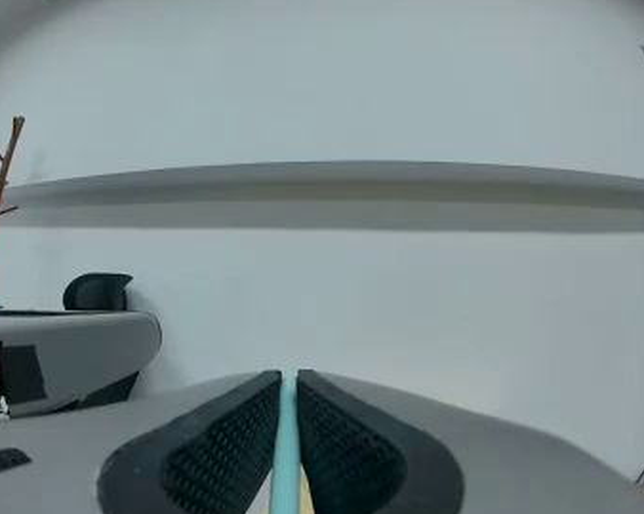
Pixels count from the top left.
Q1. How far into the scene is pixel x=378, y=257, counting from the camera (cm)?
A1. approximately 90.8 centimetres

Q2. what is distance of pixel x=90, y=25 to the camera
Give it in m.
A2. approximately 0.983 metres

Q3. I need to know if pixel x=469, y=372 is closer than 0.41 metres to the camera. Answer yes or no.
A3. no

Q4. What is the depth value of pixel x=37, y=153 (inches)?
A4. approximately 34.0 inches

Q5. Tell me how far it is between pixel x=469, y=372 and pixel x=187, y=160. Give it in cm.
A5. approximately 110.3 centimetres

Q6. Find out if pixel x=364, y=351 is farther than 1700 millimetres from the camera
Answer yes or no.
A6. no

